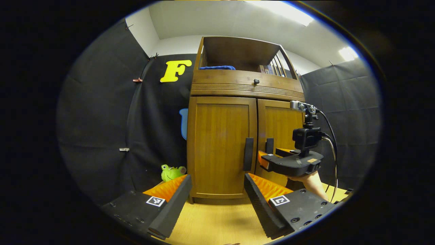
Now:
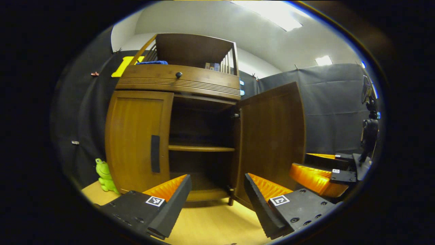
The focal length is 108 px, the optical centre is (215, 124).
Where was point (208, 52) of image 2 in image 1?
[258, 55]
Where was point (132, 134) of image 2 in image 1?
[221, 138]
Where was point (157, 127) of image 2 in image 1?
[247, 131]
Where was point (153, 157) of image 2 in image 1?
[246, 158]
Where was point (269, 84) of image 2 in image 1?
[312, 80]
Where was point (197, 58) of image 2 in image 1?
[247, 60]
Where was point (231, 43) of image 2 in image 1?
[278, 46]
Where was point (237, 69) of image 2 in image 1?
[294, 72]
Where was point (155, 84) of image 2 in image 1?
[236, 91]
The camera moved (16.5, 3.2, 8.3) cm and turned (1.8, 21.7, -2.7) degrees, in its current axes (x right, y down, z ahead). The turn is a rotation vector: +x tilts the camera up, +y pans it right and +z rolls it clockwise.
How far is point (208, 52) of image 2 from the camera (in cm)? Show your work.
Match in image 1: (258, 55)
Lens distortion: too large to triangulate
Depth by eye ≈ 68.8 cm
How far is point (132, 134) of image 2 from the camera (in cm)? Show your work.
Match in image 1: (221, 138)
Lens distortion: too large to triangulate
Depth by eye ≈ 30.9 cm
